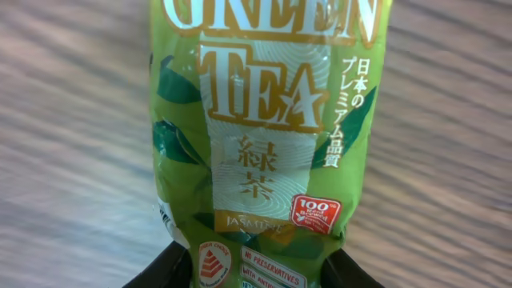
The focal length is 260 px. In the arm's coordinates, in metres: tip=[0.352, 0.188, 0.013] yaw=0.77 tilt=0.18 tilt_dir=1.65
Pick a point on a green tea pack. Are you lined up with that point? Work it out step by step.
Green tea pack: at (264, 120)
Going straight down, the gripper lands at: (253, 238)
Offset right in the image: about 0.000 m
Offset up in the image: about 0.047 m
Image right, in the arm's axes = (cos(yaw), sin(yaw)) = (cos(0.77), sin(0.77)) = (0.718, 0.696)
Image up, in the arm's axes = (-sin(yaw), cos(yaw)) = (-0.696, 0.718)
Move = offset right * image right + offset up * image up = 0.000 * (0.718, 0.696) + 0.047 * (-0.696, 0.718) = (-0.033, 0.034) m
Target = tip + move = (0.352, 0.188) + (-0.033, 0.034) = (0.319, 0.222) m
Distance to move = sqrt((-0.033)^2 + 0.034^2) = 0.047 m
Lined up (within 0.02 m)? 0.047 >= 0.02, so no
